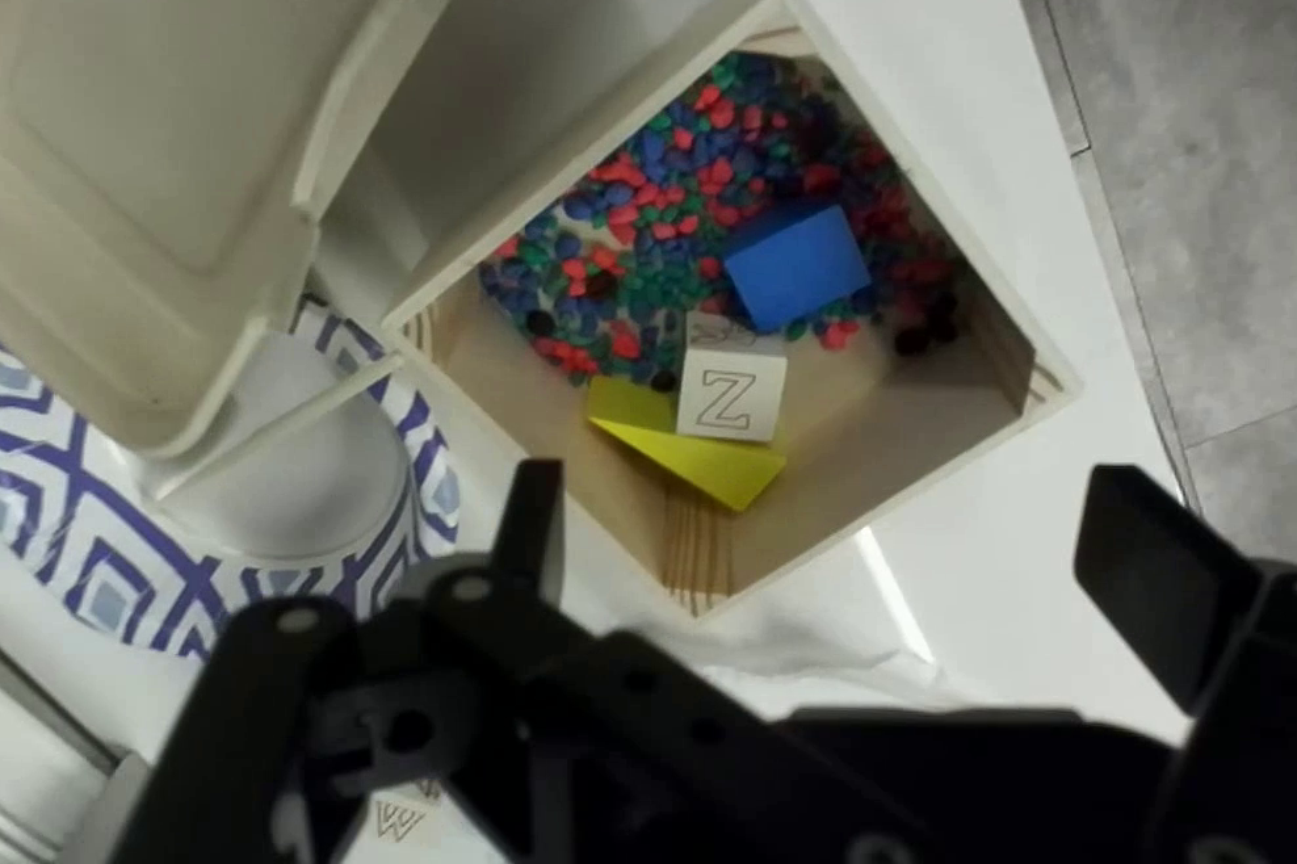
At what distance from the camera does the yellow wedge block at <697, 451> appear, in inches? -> 11.8
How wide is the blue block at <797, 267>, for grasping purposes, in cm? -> 3.7
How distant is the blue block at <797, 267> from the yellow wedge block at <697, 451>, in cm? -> 6.5
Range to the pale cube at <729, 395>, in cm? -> 28.7
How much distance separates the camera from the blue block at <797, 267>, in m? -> 0.276
